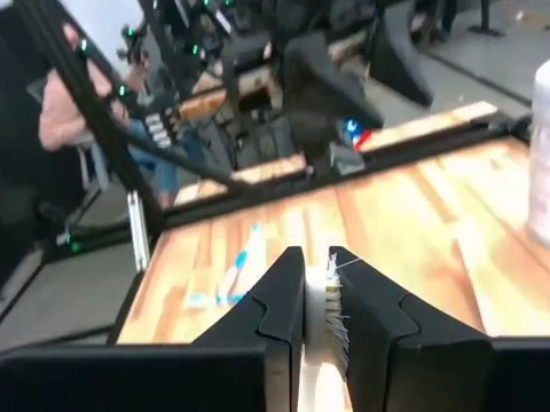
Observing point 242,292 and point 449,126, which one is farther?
point 449,126

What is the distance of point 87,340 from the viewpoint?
186.4cm

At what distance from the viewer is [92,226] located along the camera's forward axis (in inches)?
34.37

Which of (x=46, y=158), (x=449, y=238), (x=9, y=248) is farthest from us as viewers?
(x=46, y=158)

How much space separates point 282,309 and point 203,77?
6.965 ft

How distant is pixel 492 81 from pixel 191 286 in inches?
120.03

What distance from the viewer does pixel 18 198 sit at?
75.1 centimetres

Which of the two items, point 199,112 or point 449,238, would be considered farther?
point 199,112

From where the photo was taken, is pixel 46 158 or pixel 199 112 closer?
pixel 199 112

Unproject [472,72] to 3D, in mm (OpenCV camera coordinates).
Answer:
(1679, -1133, 3067)

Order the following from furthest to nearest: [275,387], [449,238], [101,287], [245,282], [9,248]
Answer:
[9,248] → [101,287] → [245,282] → [449,238] → [275,387]

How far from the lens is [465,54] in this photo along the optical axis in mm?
3487

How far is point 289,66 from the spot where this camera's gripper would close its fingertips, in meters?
0.180

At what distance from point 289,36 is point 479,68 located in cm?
349.9

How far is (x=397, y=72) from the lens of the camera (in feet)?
0.878

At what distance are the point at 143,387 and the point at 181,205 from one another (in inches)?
32.49

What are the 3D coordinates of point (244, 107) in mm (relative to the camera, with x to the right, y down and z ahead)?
(-22, -73, 273)

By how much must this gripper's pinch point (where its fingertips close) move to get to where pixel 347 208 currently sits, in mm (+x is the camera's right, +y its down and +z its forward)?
(116, -12, 552)

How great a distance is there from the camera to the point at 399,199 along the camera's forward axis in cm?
63.5

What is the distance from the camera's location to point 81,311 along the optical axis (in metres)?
2.085

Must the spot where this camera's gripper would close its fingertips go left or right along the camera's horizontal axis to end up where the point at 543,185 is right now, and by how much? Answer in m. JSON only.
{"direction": "right", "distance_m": 0.297}

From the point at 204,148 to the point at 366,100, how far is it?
1724 millimetres

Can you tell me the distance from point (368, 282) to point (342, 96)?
0.193m

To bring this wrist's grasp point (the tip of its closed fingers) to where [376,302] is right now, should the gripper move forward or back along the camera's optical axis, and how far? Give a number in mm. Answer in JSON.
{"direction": "back", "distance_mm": 38}

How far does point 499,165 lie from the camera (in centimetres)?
62.5

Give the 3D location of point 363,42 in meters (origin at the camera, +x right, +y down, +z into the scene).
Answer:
(0.067, -0.123, 0.276)

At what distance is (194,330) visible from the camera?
53.4 cm
